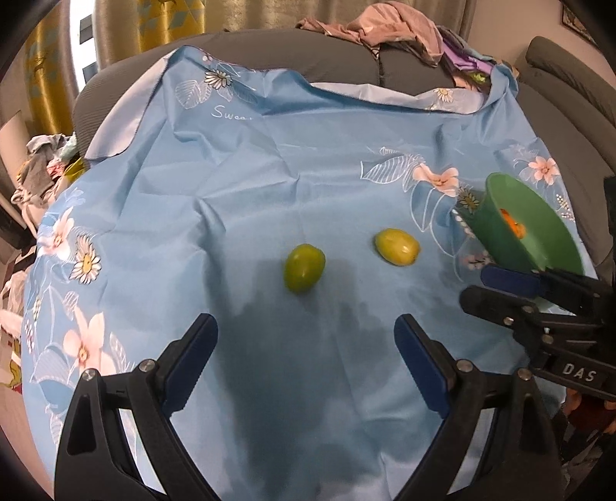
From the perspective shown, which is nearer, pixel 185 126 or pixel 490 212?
pixel 490 212

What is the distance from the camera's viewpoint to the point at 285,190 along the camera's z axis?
25.1 centimetres

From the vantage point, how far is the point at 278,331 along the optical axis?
18.2 cm

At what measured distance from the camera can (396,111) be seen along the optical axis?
1.591ft

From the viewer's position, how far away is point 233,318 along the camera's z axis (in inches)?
7.20

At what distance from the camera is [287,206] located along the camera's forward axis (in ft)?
0.841

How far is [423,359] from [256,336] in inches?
5.30

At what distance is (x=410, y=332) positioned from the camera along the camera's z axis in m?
0.091

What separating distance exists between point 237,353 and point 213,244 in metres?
0.106

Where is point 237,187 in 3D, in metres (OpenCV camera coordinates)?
(-0.077, -0.069, 0.238)

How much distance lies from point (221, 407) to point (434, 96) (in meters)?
0.714

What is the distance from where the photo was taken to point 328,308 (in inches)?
7.76

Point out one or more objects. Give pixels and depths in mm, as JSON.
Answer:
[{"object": "green fruit", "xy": [303, 268], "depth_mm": 189}, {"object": "grey sofa", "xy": [346, 62], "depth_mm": 417}, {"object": "yellow-green fruit", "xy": [397, 245], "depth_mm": 211}, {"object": "blue flowered cloth", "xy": [269, 153], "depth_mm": 282}]

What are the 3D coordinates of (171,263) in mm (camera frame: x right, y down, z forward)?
(-122, 10, 184)

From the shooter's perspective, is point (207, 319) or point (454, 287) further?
point (454, 287)

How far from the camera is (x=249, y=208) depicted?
0.803 ft

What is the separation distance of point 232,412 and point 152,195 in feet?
0.778

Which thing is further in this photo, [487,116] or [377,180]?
[487,116]
